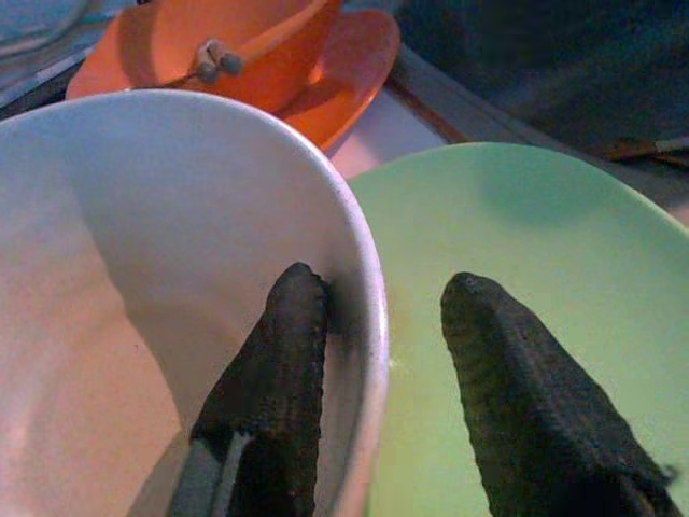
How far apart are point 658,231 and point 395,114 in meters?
0.151

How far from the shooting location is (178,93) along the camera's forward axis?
0.116 metres

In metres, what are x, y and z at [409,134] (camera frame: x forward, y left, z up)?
(0.232, -0.033, 0.066)

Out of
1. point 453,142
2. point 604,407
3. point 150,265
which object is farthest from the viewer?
point 453,142

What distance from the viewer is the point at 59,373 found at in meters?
0.130

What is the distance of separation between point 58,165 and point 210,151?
0.046m

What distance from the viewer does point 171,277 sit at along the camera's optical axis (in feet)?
0.466

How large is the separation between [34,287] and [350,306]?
10.7cm

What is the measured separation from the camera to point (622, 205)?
142 mm

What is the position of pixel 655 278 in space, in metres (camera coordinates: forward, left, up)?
(0.129, -0.092, -0.006)

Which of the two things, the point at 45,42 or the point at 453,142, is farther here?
the point at 45,42

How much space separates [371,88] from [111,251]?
6.70 inches

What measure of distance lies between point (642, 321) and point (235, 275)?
0.121m

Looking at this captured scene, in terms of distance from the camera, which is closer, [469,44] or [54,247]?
[54,247]

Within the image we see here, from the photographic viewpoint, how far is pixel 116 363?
0.443ft

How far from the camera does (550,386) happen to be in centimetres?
6.2

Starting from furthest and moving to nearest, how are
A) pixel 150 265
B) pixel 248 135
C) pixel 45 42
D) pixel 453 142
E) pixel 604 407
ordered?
1. pixel 45 42
2. pixel 453 142
3. pixel 150 265
4. pixel 248 135
5. pixel 604 407

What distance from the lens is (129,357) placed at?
0.136 meters

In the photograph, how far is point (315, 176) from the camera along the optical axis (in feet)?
0.327

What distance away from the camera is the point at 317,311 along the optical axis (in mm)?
81

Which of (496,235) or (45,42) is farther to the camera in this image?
(45,42)

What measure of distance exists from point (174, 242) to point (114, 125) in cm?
3.8

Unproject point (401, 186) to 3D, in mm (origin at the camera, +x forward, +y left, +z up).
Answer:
(183, -22, 30)
